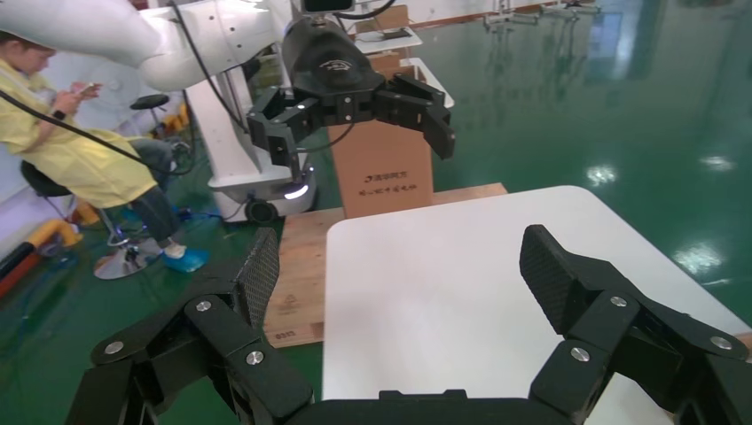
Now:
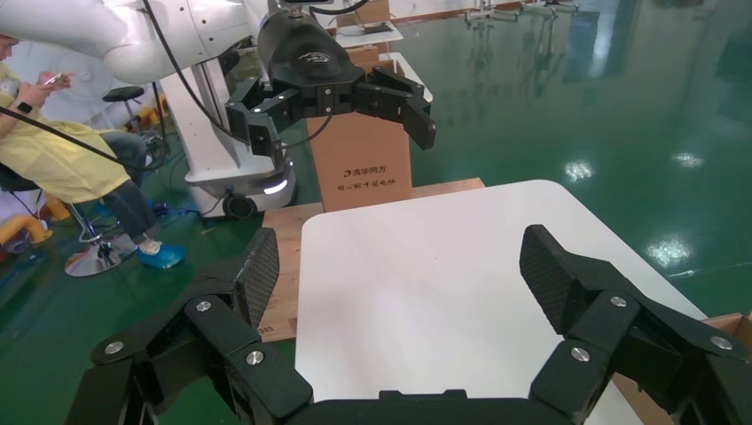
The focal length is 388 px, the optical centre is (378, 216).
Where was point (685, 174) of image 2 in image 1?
[715, 179]
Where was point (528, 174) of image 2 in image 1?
[549, 179]
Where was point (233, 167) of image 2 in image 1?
[255, 173]
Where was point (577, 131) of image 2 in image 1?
[600, 135]
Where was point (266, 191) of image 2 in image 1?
[287, 196]
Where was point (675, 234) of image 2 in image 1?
[705, 241]
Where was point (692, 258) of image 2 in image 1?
[724, 265]
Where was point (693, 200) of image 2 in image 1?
[724, 205]
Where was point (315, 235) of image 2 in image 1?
[339, 242]
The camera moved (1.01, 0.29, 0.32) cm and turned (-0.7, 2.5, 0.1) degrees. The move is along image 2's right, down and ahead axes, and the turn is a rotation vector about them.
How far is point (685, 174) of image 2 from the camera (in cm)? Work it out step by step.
In image 1: (715, 179)
Lens distortion: small
Without the rotation = (715, 179) rotated by (0.7, -2.5, -0.1) degrees = (687, 175)
Shift in x = 687 - 685 = 2 px, too small to triangulate
Depth by eye: about 187.6 cm
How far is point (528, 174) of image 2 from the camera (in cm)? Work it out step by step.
In image 1: (549, 179)
Lens distortion: small
Without the rotation = (549, 179) rotated by (0.7, -2.5, -0.1) degrees = (529, 175)
Shift in x = 529 - 528 = 1 px, too small to triangulate
Depth by eye: about 196.7 cm
